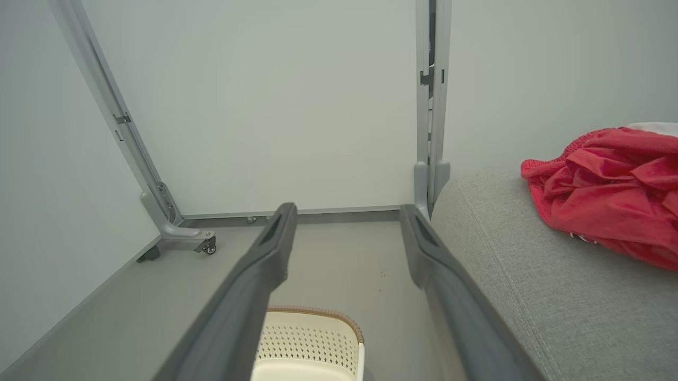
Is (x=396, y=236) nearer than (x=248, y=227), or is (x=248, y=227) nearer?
(x=396, y=236)

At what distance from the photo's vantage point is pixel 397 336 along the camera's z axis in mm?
569

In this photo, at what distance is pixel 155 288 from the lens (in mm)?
822

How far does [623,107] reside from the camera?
65.2 centimetres

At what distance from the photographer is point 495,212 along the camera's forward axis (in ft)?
1.215

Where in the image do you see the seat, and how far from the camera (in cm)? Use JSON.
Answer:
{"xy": [529, 264], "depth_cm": 28.1}

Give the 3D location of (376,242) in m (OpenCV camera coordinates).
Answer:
(0.127, 0.173, 0.853)

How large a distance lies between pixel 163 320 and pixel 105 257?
26.6cm

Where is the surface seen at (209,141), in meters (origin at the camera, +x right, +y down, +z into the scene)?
(-0.435, -0.167, 0.878)

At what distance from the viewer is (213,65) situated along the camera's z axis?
75.6 centimetres

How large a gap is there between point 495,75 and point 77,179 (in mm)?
1159

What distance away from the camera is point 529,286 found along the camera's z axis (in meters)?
0.263

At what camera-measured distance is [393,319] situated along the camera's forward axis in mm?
607

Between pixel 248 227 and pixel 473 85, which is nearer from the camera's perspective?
pixel 473 85

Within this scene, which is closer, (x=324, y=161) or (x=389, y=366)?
(x=389, y=366)

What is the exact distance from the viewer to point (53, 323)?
615 mm

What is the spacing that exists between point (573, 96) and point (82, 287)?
1.422 m

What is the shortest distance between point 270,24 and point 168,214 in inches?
30.71
